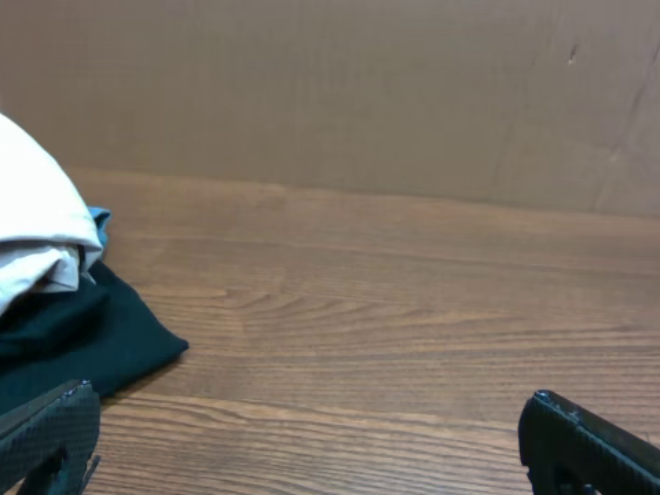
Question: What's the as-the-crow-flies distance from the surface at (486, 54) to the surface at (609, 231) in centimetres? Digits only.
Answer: 27.5

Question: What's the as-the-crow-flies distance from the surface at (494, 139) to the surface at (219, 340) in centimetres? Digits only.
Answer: 44.3

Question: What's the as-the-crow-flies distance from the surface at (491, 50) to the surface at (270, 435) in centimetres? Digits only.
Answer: 49.6

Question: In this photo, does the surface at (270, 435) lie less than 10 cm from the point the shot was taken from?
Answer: Nope

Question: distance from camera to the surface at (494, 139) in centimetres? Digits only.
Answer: 59.0

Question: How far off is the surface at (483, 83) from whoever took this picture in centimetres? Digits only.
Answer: 55.6

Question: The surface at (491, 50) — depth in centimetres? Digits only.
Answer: 53.8

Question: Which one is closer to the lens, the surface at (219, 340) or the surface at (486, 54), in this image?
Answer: surface at (219, 340)

